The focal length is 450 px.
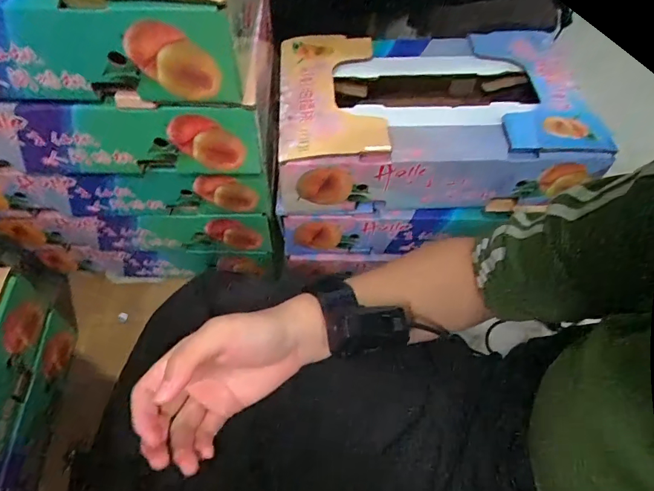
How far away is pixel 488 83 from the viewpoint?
2.167 ft

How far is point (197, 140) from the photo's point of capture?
0.47 metres

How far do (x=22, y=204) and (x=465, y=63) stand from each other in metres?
0.62

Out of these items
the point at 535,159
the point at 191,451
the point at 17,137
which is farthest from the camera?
the point at 535,159

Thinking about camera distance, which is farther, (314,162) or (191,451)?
(314,162)

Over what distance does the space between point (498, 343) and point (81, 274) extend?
675mm

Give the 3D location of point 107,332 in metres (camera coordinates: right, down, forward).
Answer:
(-0.339, 0.134, 0.699)

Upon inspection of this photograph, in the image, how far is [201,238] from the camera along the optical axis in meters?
0.65

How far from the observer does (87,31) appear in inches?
14.41

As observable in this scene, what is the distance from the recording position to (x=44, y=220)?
607mm

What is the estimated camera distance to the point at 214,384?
0.36 metres

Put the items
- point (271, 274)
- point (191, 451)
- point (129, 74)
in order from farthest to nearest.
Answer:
point (271, 274) → point (129, 74) → point (191, 451)

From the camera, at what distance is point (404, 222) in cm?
61.8

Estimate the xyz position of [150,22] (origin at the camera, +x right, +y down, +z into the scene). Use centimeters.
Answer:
(-13.8, -17.5, 35.5)

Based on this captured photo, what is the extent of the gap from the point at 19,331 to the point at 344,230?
428 mm

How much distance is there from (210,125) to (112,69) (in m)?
0.10

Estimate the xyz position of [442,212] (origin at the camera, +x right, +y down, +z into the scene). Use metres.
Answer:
(0.155, -0.044, 0.608)

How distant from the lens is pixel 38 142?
1.529 ft

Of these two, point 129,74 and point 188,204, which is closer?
point 129,74

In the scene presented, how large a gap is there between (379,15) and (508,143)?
1.048 ft

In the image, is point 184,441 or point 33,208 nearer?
point 184,441

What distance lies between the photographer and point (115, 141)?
466mm

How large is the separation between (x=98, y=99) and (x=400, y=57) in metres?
0.41
